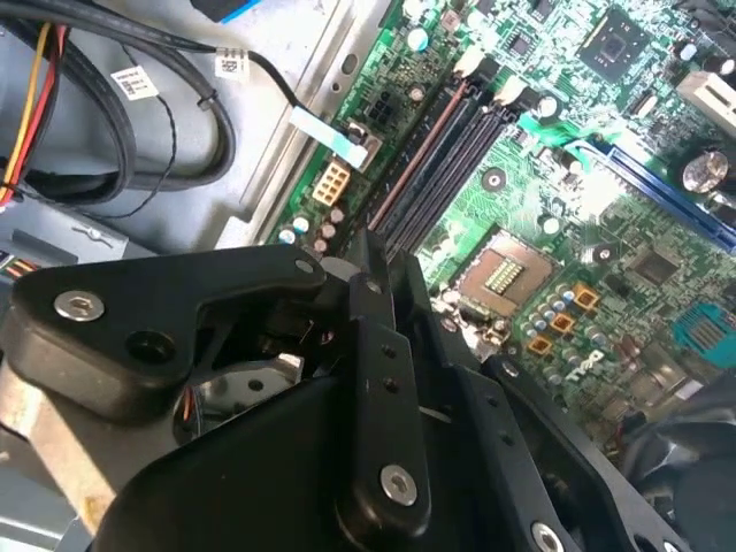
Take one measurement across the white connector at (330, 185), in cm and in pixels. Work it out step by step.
True size ≈ 2.0 cm
Endpoints: (320, 203), (342, 167)
Size in pixels = √((342 - 320)² + (203 - 167)²) = 42 px
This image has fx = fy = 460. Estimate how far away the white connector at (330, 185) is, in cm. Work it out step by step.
Distance = focal length · true size / size in pixels = 460 · 2.0 / 42 = 21.9 cm
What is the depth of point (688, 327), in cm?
25.1
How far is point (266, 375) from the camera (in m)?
0.291
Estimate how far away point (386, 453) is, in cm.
6.6
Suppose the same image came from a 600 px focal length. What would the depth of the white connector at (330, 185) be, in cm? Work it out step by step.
Distance = focal length · true size / size in pixels = 600 · 2.0 / 42 = 28.6 cm
